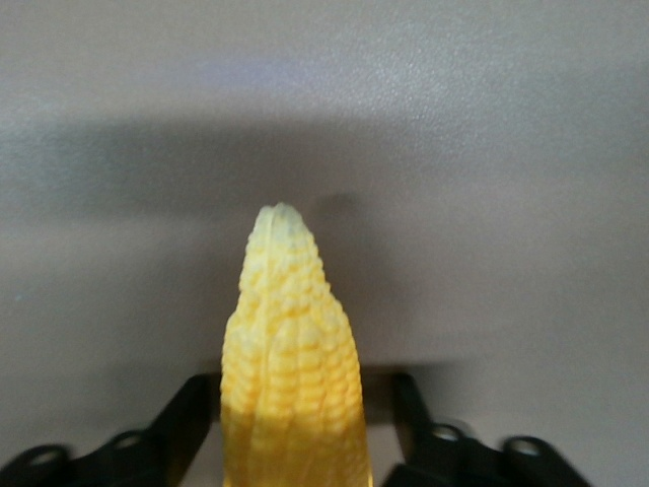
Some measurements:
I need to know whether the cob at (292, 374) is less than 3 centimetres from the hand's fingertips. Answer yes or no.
No
